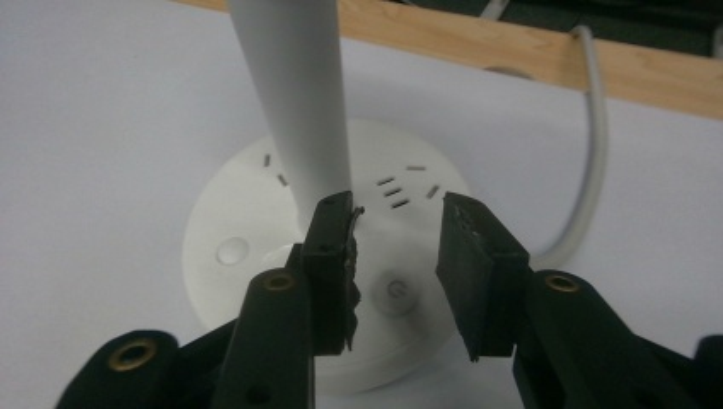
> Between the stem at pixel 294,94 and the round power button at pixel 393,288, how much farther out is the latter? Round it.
Around 0.04 m
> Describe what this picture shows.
An open two-fingered gripper is over a round, white base with an upright post and small printed marks, resting on a pale surface near a wooden edge and a light-coloured cable.
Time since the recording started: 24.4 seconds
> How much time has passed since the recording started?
24.4 seconds have passed since the recording started.
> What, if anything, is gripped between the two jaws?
Nothing is gripped between the jaws, which are open.
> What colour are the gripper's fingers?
The gripper's fingers are black.
